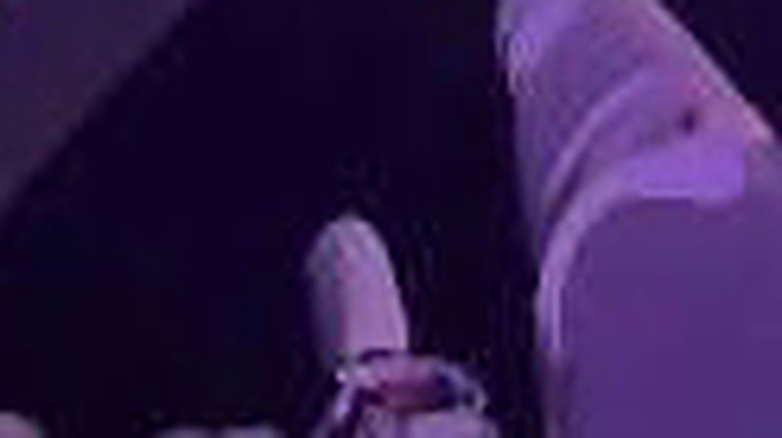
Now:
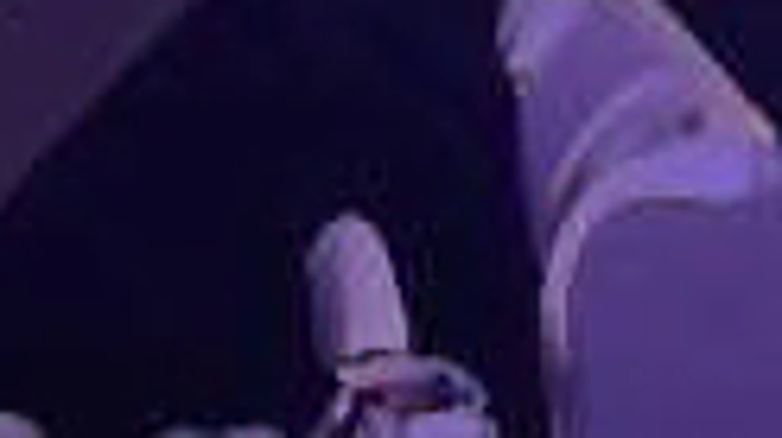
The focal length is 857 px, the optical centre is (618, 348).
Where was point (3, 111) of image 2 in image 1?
out of view
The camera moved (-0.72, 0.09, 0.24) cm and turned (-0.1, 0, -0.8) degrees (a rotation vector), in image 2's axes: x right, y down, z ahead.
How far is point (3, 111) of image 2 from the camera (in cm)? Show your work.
Match in image 1: out of view, so can't triangulate
Estimated depth ≈ 24.1 cm
